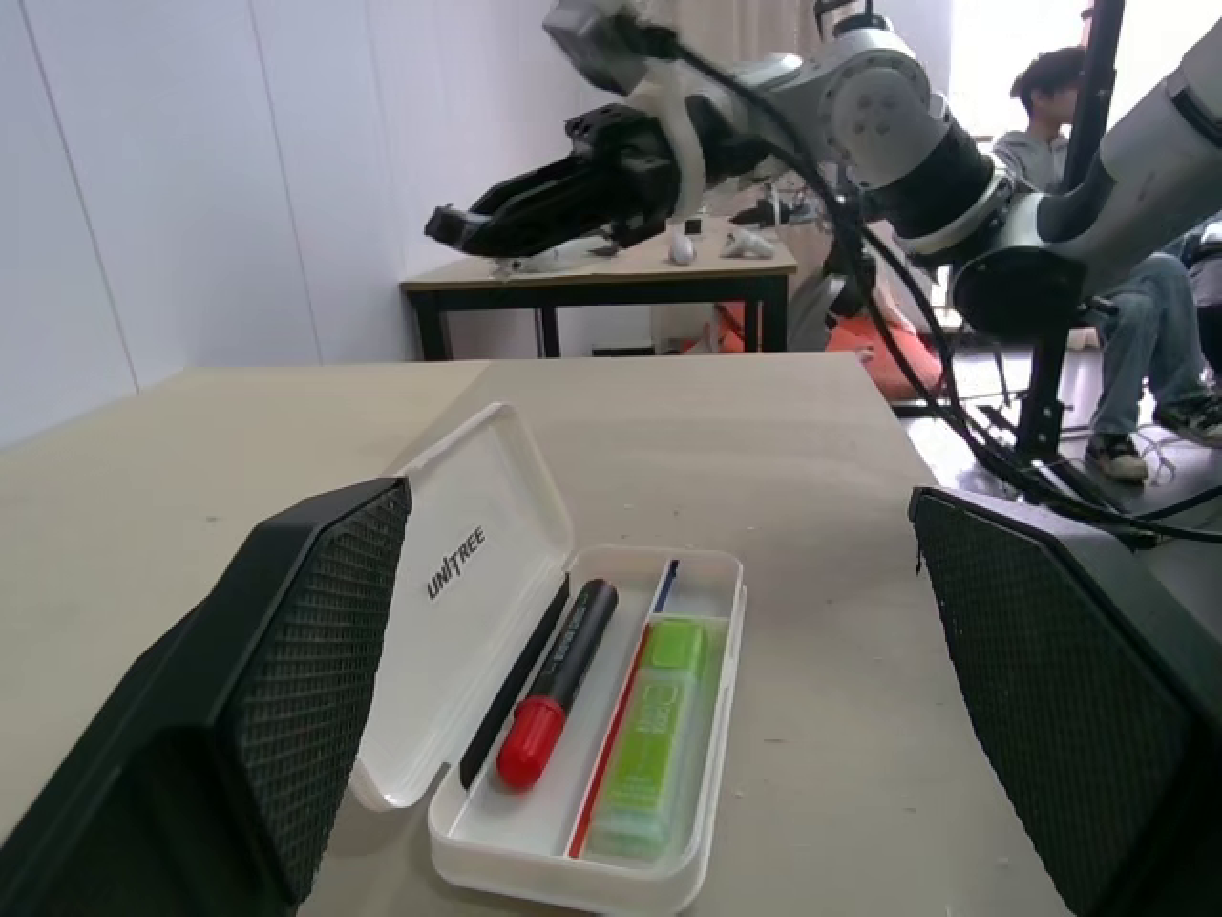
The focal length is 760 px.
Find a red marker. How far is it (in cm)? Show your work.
Location: (541, 715)
Endpoints: (536, 674), (578, 693)
Span in the image = √((578 - 536)² + (693 - 674)²) = 46 px
True span ≈ 1.7 cm
Distance from the camera = focal length × true span / span in the image = 760 × 1.7 / 46 = 28.1 cm
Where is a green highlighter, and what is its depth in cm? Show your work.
Location: (642, 788)
Endpoints: (620, 732), (690, 749)
Span in the image = √((690 - 620)² + (749 - 732)²) = 72 px
True span ≈ 2.4 cm
Distance from the camera = focal length × true span / span in the image = 760 × 2.4 / 72 = 25.3 cm
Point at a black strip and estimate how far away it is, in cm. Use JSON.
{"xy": [506, 698], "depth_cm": 27.5}
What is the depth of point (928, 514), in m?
0.102
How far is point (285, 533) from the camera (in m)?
0.075
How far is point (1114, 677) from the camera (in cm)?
6.3
